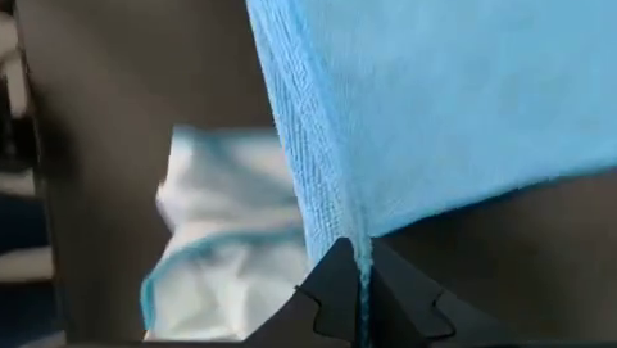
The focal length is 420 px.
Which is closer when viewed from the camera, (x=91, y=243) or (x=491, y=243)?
(x=491, y=243)

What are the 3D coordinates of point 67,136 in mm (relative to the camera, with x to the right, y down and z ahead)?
(-190, -29, 329)

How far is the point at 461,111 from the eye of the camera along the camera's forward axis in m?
0.20

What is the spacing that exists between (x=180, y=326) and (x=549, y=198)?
0.641 feet

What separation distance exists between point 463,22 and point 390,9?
0.04 meters

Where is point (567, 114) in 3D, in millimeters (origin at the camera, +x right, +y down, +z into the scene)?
(116, -26, 183)

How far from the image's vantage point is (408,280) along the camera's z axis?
7.7 centimetres

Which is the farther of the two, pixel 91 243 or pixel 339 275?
pixel 91 243

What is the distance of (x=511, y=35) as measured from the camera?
0.19 m

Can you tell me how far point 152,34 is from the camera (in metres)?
0.30

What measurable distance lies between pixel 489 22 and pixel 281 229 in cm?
13.9

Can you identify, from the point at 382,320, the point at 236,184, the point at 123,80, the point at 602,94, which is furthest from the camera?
the point at 123,80

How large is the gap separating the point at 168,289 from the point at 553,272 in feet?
0.62

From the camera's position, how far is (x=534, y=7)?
0.19 metres

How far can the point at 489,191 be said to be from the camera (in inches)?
7.60

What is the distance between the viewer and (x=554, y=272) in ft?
0.61

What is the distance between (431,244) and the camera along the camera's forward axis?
0.21 m

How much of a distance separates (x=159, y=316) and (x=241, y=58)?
160 mm

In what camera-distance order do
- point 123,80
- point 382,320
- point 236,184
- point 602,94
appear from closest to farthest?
point 382,320 → point 602,94 → point 236,184 → point 123,80

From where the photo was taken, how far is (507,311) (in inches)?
7.59

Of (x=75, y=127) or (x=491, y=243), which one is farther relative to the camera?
(x=75, y=127)

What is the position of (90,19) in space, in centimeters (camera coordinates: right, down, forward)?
(-16.9, -11.9, 32.4)

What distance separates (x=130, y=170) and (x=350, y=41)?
18.5 centimetres
